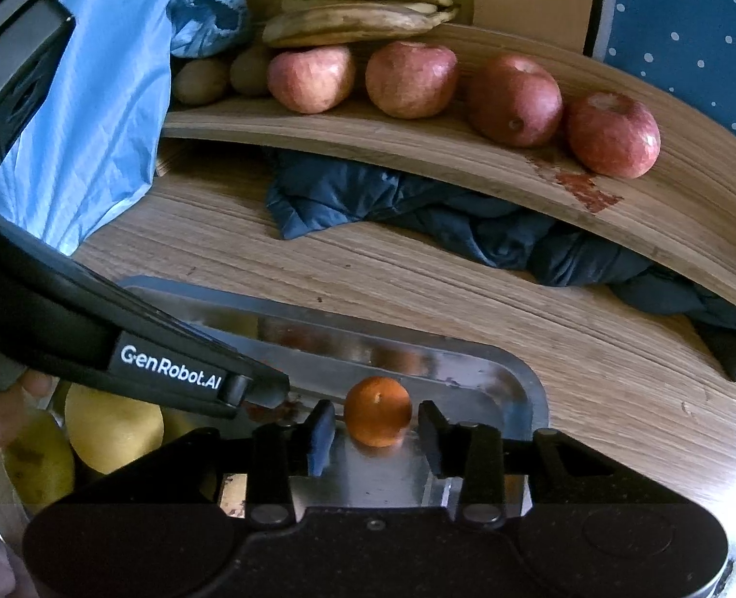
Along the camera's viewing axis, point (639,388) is 17.4 cm out.
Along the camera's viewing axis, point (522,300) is 22.0 cm out.
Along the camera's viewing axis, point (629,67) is 17.3 cm out.
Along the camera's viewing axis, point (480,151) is 21.0 cm out.
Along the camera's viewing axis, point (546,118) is 18.2 cm out.
